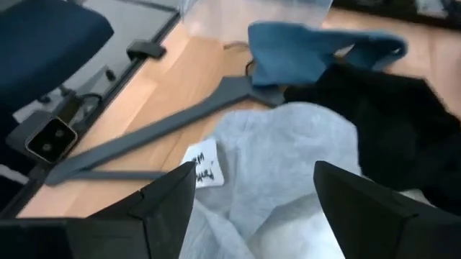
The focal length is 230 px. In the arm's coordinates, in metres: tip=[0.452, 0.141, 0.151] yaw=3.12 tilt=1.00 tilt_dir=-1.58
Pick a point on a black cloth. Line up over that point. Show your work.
Black cloth: pixel (408, 132)
Spot straight below the gripper: (250, 200)
Error right in the image ≈ 0.160 m
Error up in the image ≈ 0.082 m
Image right, in the arm's axes = (cos(yaw), sin(yaw)) = (cos(3.12), sin(3.12)) = (-1.000, 0.022)
Image up, in the arm's axes = (-sin(yaw), cos(yaw)) = (-0.022, -1.000)
Move = error right * image right + error up * image up = 0.160 * (-1.000, 0.022) + 0.082 * (-0.022, -1.000) = (-0.162, -0.078) m
New position = tip + move = (0.452, 0.141) + (-0.162, -0.078) = (0.290, 0.063) m
Distance to move = sqrt((-0.162)^2 + (-0.078)^2) = 0.180 m
Lined up to begin with (within 0.02 m)? 0.180 >= 0.02, so no
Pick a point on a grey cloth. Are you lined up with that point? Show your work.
Grey cloth: pixel (274, 141)
Spot straight below the gripper: (250, 200)
Error right in the image ≈ 0.018 m
Error up in the image ≈ 0.036 m
Image right, in the arm's axes = (cos(yaw), sin(yaw)) = (cos(3.12), sin(3.12)) = (-1.000, 0.022)
Image up, in the arm's axes = (-sin(yaw), cos(yaw)) = (-0.022, -1.000)
Move = error right * image right + error up * image up = 0.018 * (-1.000, 0.022) + 0.036 * (-0.022, -1.000) = (-0.019, -0.036) m
New position = tip + move = (0.452, 0.141) + (-0.019, -0.036) = (0.433, 0.105) m
Distance to move = sqrt((-0.019)^2 + (-0.036)^2) = 0.041 m
Lined up (within 0.02 m)? 0.041 >= 0.02, so no
